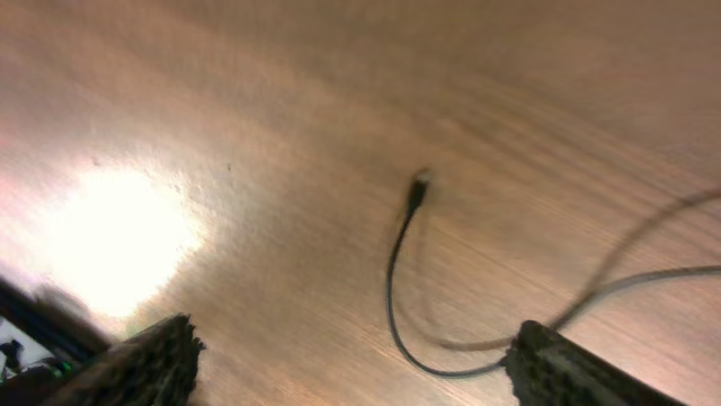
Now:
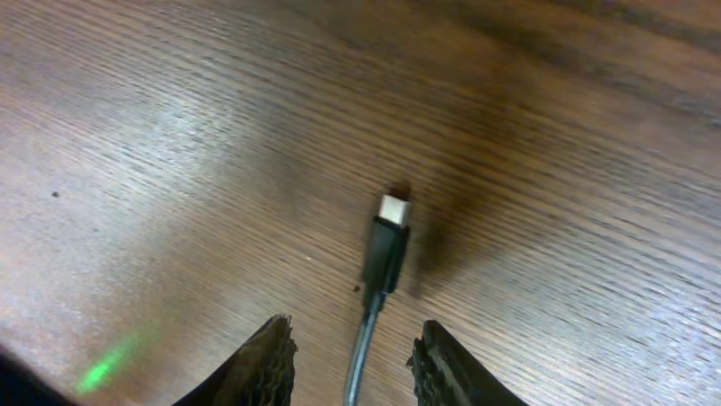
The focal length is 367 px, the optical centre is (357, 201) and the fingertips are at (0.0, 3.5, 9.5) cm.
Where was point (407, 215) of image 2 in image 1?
[430, 178]
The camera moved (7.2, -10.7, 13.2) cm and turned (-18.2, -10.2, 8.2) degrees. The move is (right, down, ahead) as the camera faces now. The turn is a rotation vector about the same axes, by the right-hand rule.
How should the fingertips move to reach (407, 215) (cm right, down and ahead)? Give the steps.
In image 1: (430, 178)
Lens distortion: small
With the camera's turn undone = (430, 178) rotated by (18.2, 10.2, -8.2) degrees = (497, 32)
Parallax in y = 32 − 215 = -183 px
Pixels from centre = 32 − 201 = -169 px
Depth = (focal length × move down − pixels from centre × move ahead) ÷ parallax = (367 × (-10.7) − (-169) × 13.2) ÷ (-183) = (-3926.9 − (-2230.8)) ÷ (-183) = -1696.1 ÷ (-183) = 9.3 cm
Right of the camera = (x − centre x) × depth ÷ focal length = (407 − 357) × 9.3 ÷ 367 = 1.3 cm
Down from the camera = (y − centre y) × depth ÷ focal length = (215 − 201) × 9.3 ÷ 367 = 0.4 cm
From the fingertips = (right, down, depth) − fingertips = (1.3, 0.4, 9.3) − (0.0, 3.5, 9.5) = (1.3, -3.1, -0.2) cm
Would the fingertips close on that exact spot? no
